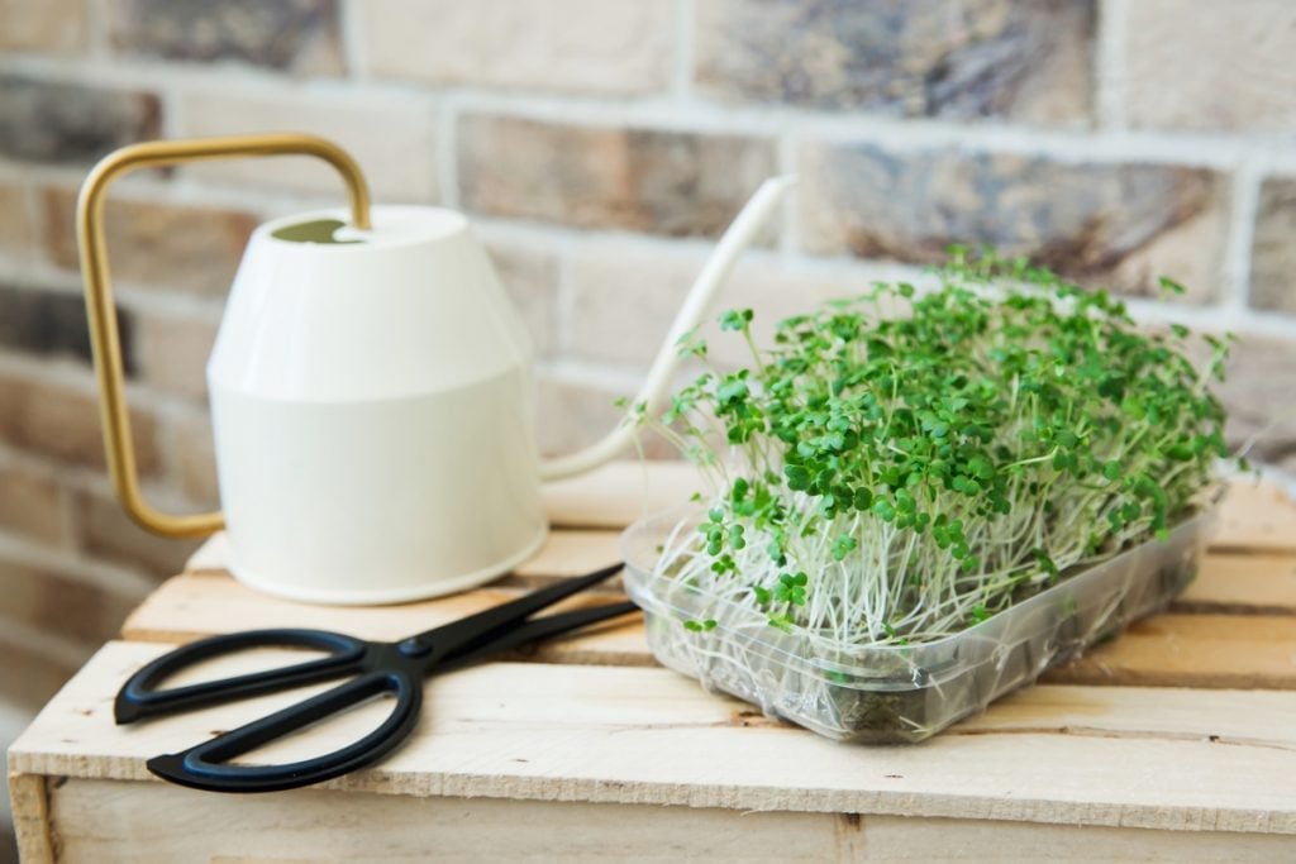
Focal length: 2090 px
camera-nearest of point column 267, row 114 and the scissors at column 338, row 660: scissors at column 338, row 660
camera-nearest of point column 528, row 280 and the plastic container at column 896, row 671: plastic container at column 896, row 671
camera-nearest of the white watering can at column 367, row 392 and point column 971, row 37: white watering can at column 367, row 392
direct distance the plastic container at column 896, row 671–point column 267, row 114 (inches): 24.1
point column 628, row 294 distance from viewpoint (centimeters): 110.2
